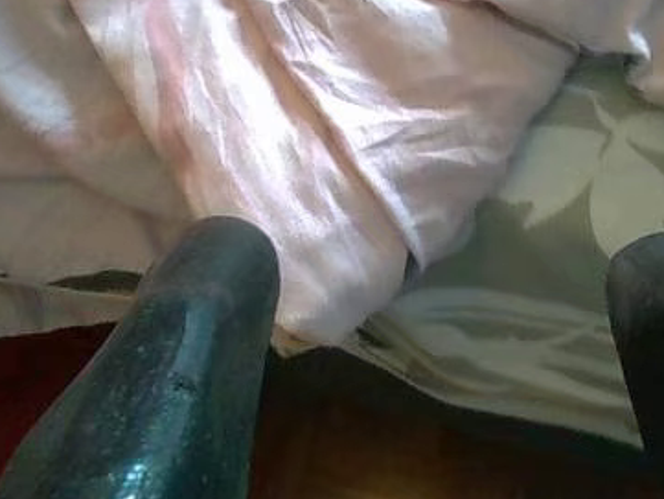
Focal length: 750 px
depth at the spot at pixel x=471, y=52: 23 centimeters
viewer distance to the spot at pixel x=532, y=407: 37 centimeters
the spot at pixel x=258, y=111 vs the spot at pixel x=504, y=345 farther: the spot at pixel x=504, y=345
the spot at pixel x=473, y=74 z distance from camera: 23 centimeters
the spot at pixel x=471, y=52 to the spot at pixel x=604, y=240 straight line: 8 centimeters
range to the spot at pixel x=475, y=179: 24 centimeters
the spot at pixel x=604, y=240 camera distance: 25 centimeters
